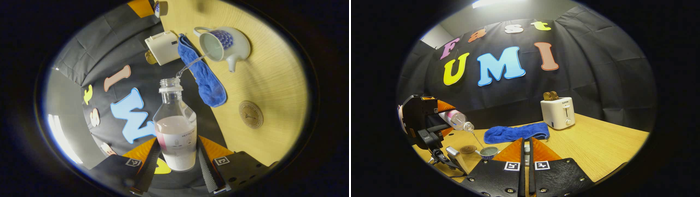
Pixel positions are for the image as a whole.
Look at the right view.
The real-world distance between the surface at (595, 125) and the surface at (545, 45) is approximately 78.9 cm.
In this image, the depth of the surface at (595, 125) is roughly 29.9 cm.
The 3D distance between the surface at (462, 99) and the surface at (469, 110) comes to 12.4 cm.
